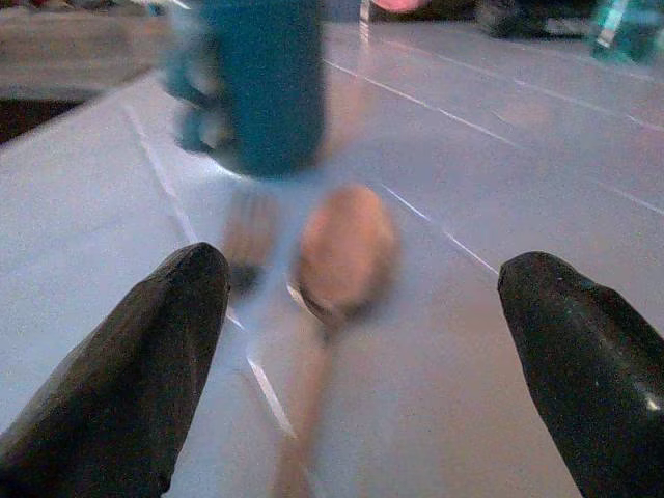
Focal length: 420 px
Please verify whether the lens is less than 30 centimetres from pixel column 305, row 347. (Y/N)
Y

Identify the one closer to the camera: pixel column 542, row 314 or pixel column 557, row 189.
pixel column 542, row 314

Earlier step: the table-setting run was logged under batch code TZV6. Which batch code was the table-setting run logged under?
TZV6

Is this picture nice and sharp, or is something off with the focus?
Blurry, not sharp

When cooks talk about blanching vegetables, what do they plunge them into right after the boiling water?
Ice-cold water

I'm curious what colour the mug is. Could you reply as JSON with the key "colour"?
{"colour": "teal"}

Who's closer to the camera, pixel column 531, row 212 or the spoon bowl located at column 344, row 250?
the spoon bowl located at column 344, row 250

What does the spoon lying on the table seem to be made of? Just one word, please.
Metal

